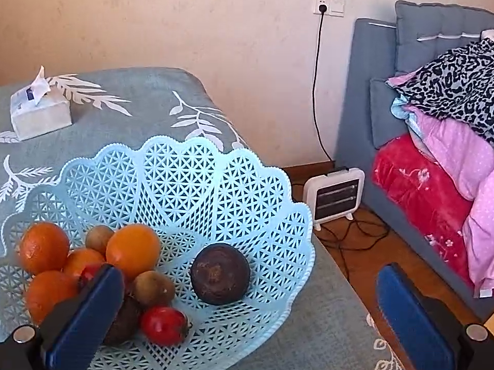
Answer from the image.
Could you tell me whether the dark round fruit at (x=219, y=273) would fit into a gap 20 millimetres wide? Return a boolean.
false

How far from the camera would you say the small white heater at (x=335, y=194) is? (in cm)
135 centimetres

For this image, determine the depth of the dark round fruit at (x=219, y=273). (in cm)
19 centimetres

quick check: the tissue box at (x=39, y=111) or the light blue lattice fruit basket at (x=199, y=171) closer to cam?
the light blue lattice fruit basket

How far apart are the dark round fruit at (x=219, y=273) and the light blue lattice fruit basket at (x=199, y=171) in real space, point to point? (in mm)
104 millimetres

